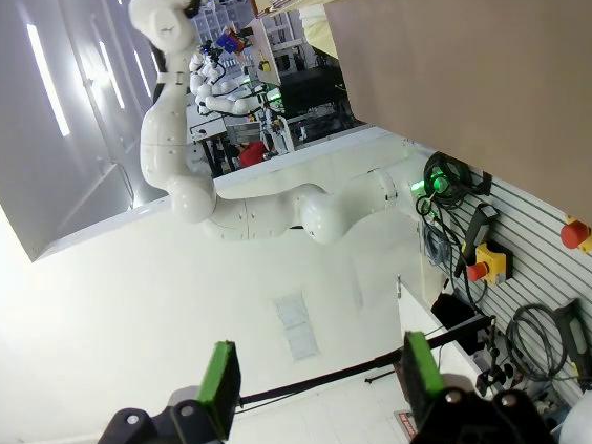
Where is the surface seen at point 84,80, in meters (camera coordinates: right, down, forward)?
(-2.103, -1.424, 3.204)

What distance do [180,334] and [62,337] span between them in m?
0.79

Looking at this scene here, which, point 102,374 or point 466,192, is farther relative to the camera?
point 102,374

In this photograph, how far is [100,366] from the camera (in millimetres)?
2126

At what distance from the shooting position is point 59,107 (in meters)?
2.64

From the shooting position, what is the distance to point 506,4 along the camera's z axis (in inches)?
14.54

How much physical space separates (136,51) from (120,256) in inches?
184.08

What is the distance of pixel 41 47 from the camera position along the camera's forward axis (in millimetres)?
2434

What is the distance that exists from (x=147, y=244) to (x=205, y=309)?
0.51 meters

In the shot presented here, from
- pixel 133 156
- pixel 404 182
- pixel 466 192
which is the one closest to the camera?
pixel 466 192

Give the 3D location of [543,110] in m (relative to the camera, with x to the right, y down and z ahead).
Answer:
(0.307, -0.141, 0.390)

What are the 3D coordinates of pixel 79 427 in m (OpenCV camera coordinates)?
(-1.680, 1.576, 2.290)

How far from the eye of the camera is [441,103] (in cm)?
62.2

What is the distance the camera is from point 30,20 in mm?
2266

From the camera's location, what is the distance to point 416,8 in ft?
1.85

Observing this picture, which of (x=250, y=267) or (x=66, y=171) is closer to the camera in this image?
(x=250, y=267)

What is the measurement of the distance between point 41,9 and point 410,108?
3.45m

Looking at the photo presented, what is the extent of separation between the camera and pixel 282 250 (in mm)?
2073

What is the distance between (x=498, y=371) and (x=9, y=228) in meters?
2.35

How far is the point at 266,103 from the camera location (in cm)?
276.3

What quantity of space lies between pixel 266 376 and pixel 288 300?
0.63 m

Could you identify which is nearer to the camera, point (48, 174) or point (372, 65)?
point (372, 65)

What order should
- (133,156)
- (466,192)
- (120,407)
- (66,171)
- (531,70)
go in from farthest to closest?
1. (133,156)
2. (66,171)
3. (120,407)
4. (466,192)
5. (531,70)
